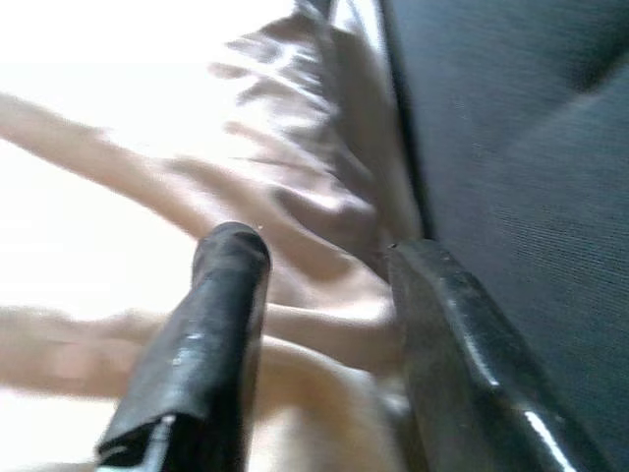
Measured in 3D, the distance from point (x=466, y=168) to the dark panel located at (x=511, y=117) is 5 centimetres.
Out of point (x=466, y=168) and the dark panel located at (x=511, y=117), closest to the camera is the dark panel located at (x=511, y=117).
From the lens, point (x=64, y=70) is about 20 centimetres away.
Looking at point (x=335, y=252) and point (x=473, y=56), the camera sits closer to point (x=335, y=252).
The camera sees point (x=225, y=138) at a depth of 19 centimetres.
